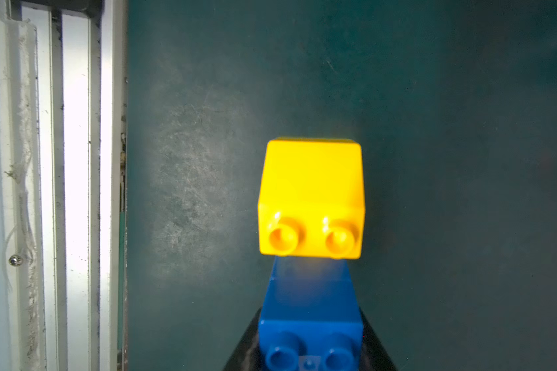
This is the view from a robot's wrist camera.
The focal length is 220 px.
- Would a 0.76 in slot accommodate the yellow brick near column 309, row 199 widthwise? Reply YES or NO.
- NO
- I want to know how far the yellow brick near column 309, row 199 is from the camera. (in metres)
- About 0.079 m.
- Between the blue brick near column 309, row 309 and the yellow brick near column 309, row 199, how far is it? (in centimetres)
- 3.4 cm
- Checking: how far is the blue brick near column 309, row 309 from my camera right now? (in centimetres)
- It's about 7.4 cm away.
